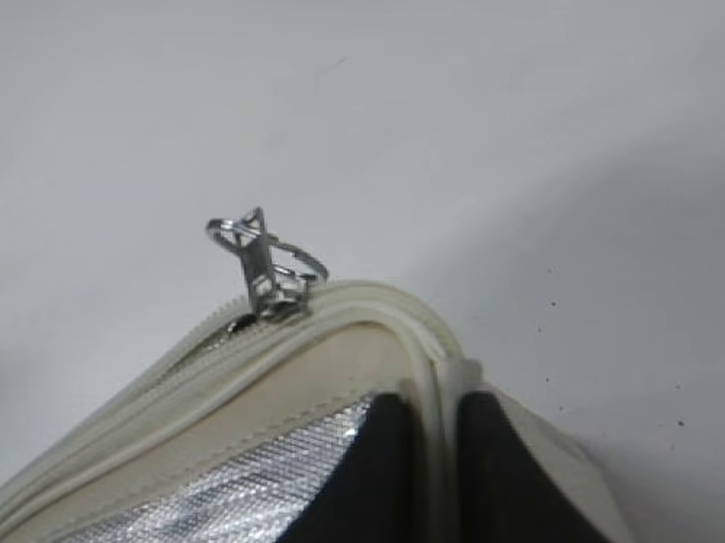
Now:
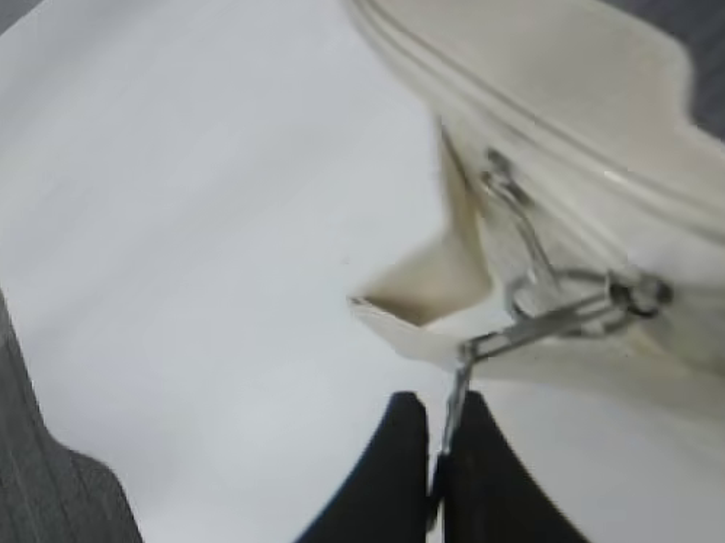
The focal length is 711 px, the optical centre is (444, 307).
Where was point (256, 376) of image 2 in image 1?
out of view
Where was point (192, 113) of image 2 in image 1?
[93, 377]
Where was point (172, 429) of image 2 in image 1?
out of view
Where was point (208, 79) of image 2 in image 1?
[119, 346]
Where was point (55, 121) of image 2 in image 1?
[6, 296]
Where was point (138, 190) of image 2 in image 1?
[27, 432]
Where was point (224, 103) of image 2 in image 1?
[118, 387]
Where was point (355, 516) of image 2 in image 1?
on the gripper
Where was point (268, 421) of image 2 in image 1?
out of view
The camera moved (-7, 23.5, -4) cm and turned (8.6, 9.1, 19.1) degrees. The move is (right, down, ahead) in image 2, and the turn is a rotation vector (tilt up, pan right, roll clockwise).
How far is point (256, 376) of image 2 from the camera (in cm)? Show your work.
In image 1: out of view, so can't triangulate
Depth ~ 27.5 cm
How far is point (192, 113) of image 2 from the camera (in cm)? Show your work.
In image 1: (93, 377)
Lens distortion: small
Corrected for the turn = (93, 377) rotated by (-8.6, -9.1, -19.1) degrees = (-8, 647)
Parallax in y = 647 - 113 = 534 px
Pixels from centre = 647 - 307 = 340 px
Depth = (focal length * move down - pixels from centre * move ahead) / parallax = (711 * 23.5 - 340 * (-4)) / 534 = (16708.5 - (-1360)) / 534 = 18068.5 / 534 = 33.8 cm
